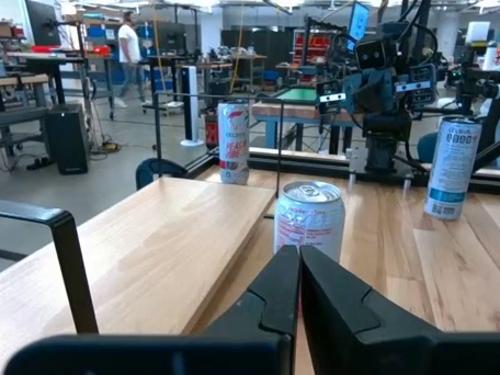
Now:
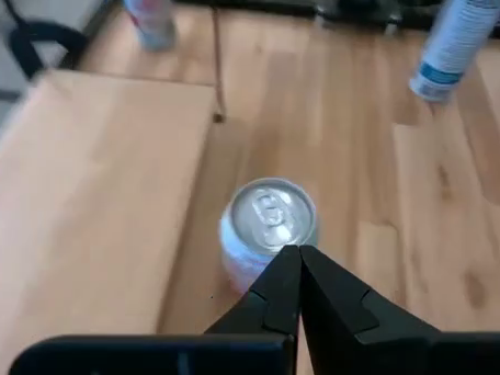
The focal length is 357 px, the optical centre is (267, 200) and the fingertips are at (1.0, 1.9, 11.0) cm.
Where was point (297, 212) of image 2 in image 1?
[330, 190]
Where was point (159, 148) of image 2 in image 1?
[229, 210]
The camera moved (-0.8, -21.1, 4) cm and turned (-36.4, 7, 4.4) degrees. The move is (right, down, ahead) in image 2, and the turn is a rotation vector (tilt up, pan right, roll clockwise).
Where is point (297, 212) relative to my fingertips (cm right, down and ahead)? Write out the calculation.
Same point in image 1: (330, 190)
Lens distortion: small
With the camera's turn undone = (330, 190) rotated by (36.4, -7, -4.4) degrees = (283, -81)
Shift in y = -81 - 212 = -293 px
Pixels from centre = -81 - 200 = -281 px
Depth = (focal length · move down - pixels from centre · move ahead) / shift = (357 · (-21.1) - (-281) · 4) / (-293) = (-7532.7 - (-1124)) / (-293) = -6408.7 / (-293) = 21.9 cm
Right of the camera = (x - centre x) · depth / focal length = (297 - 267) · 21.9 / 357 = 1.8 cm
Down from the camera = (y - centre y) · depth / focal length = (212 - 200) · 21.9 / 357 = 0.7 cm
Offset = (right, down, depth) - fingertips = (1.8, 0.7, 21.9) - (1.0, 1.9, 11.0) = (0.8, -1.2, 10.9) cm
Is that point where the fingertips would close? no
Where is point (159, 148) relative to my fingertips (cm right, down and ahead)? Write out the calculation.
Same point in image 1: (229, 210)
Lens distortion: small
With the camera's turn undone = (229, 210) rotated by (36.4, -7, -4.4) degrees = (160, -45)
Shift in y = -45 - 148 = -193 px
Pixels from centre = -45 - 200 = -245 px
Depth = (focal length · move down - pixels from centre · move ahead) / shift = (357 · (-21.1) - (-245) · 4) / (-193) = (-7532.7 - (-980)) / (-193) = -6552.7 / (-193) = 34.0 cm
Right of the camera ≈ -10.4 cm
Down from the camera ≈ -5.0 cm
Offset = (right, down, depth) - fingertips = (-10.4, -5.0, 34.0) - (1.0, 1.9, 11.0) = (-11.4, -6.9, 23.0) cm
Is that point where the fingertips would close? no
